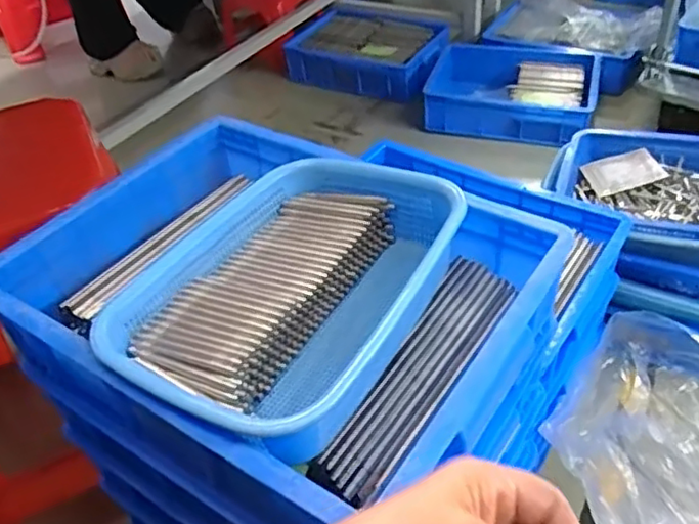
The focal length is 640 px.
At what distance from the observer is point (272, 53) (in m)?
1.741

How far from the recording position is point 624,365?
0.925m

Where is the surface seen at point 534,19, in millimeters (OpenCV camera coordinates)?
(544, -711, 1865)

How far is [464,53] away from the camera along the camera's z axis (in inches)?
68.03

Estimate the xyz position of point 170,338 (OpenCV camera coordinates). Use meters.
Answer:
(-0.135, 0.058, 0.491)

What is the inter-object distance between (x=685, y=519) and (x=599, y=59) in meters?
1.179

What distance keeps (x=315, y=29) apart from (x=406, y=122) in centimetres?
45.4

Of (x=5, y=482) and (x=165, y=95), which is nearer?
(x=5, y=482)

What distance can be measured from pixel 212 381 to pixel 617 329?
0.702 meters

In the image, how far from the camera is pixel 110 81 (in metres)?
1.931

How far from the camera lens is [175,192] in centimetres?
66.5

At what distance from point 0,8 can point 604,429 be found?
6.331 ft

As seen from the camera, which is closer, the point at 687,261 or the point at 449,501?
the point at 449,501

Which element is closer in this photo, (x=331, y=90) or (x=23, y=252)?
(x=23, y=252)

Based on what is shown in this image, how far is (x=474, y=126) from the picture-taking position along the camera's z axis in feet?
5.066

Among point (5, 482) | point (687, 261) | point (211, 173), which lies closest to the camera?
point (211, 173)

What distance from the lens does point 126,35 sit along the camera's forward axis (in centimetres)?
235.8

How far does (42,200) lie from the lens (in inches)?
28.07

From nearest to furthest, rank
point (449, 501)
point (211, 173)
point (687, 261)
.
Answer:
point (449, 501) < point (211, 173) < point (687, 261)

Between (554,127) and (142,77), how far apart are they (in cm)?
119.3

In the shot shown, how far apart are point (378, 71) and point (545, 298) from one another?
1381 mm

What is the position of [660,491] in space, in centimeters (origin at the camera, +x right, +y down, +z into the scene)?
(40.1, 29.6, 81.3)

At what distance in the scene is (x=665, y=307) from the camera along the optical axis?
94.8cm
